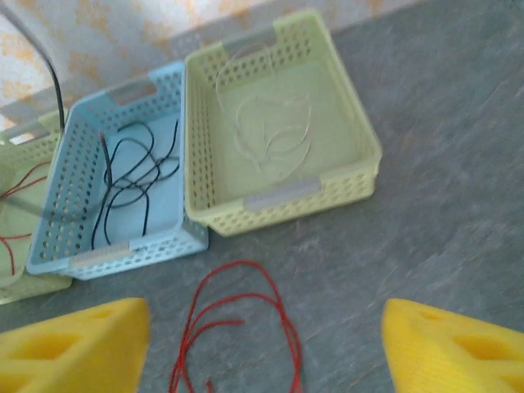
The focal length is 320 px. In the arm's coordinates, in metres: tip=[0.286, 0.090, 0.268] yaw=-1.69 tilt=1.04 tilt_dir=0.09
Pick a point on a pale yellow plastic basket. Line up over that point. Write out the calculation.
Pale yellow plastic basket: at (326, 182)
Spot straight below the gripper: (355, 365)
Gap right in the picture ≈ 0.002 m
Gap up in the picture ≈ 0.153 m
Picture right, in the arm's axes = (cos(yaw), sin(yaw)) = (cos(-1.69), sin(-1.69)) = (-0.119, -0.993)
Picture up, in the arm's axes = (-sin(yaw), cos(yaw)) = (0.993, -0.119)
Move = gap right × picture right + gap up × picture up = 0.002 × (-0.119, -0.993) + 0.153 × (0.993, -0.119) = (0.152, -0.020) m
Goal = tip + move = (0.286, 0.090) + (0.152, -0.020) = (0.438, 0.070) m
Length of the move = √(0.152² + (-0.020)²) = 0.153 m
Lined up to begin with (within 0.02 m)? 0.153 ≥ 0.02, so no
